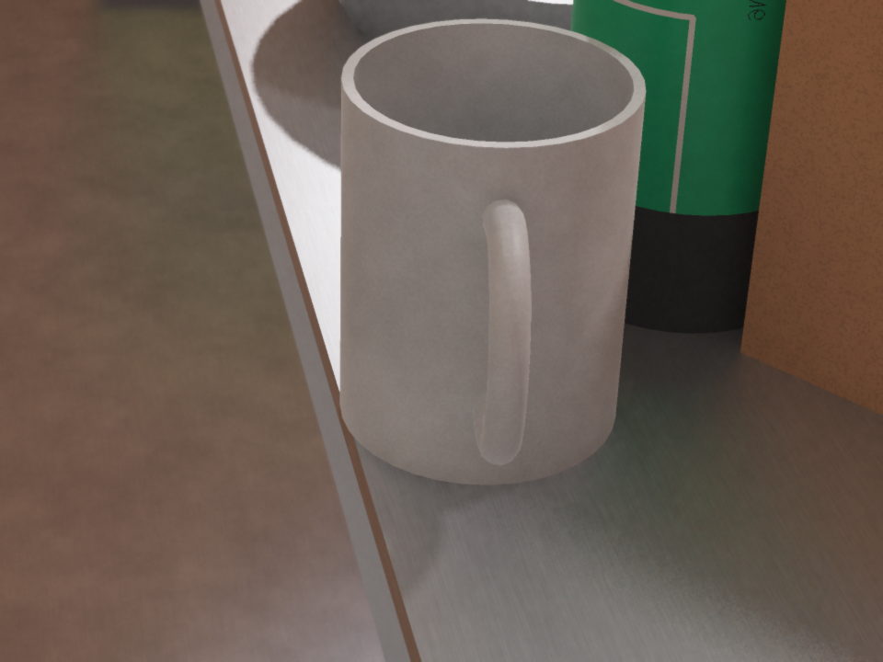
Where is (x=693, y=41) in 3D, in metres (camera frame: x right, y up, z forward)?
(0.069, 0.079, 0.542)

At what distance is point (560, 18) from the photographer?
0.694 m

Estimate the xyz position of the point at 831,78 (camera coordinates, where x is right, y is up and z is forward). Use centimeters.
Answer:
(10.3, 6.7, 52.5)

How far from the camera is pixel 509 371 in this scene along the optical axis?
461mm

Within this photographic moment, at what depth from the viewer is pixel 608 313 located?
20.28 inches

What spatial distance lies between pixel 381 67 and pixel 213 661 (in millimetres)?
994

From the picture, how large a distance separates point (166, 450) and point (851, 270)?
1.191 m

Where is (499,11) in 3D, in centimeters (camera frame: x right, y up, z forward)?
(2.1, 11.2, 69.7)

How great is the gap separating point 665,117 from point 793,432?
0.095 metres

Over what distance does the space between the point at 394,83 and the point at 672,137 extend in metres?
0.083

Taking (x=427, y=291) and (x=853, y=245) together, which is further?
(x=853, y=245)

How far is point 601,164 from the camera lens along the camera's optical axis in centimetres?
48.4

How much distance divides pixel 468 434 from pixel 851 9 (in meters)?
0.148

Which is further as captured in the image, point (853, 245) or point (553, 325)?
point (853, 245)

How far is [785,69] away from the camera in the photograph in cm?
53.3

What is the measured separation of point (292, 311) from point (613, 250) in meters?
0.158

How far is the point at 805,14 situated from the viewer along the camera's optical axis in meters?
0.522

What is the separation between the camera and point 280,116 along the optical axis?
2.321 ft

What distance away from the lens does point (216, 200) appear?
6.750 ft

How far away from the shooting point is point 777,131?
543 millimetres
